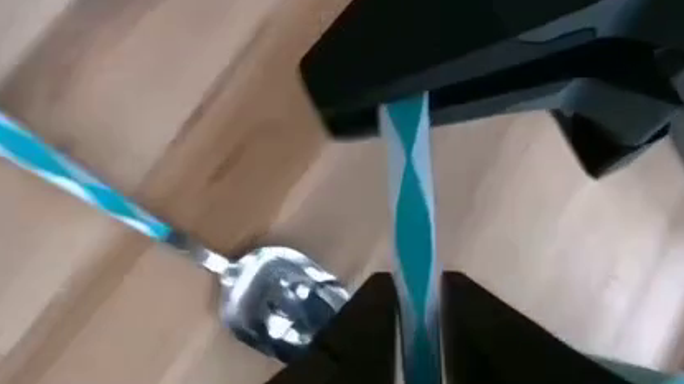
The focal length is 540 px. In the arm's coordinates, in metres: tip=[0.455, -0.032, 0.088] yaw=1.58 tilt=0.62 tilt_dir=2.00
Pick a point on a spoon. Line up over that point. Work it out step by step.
Spoon: at (285, 295)
Going straight down, the gripper lands at: (256, 231)
Error right in the image ~ 0.007 m
Error up in the image ~ -0.021 m
Image right, in the arm's axes = (cos(yaw), sin(yaw)) = (cos(1.58), sin(1.58)) = (-0.009, 1.000)
Image up, in the arm's axes = (-sin(yaw), cos(yaw)) = (-1.000, -0.009)
Move = error right * image right + error up * image up = 0.007 * (-0.009, 1.000) + (-0.021) * (-1.000, -0.009) = (0.021, 0.007) m
Goal = tip + move = (0.455, -0.032) + (0.021, 0.007) = (0.476, -0.025) m
Length of the move = sqrt(0.021**2 + 0.007**2) = 0.022 m
Lined up to begin with (within 0.02 m)? 0.022 >= 0.02, so no
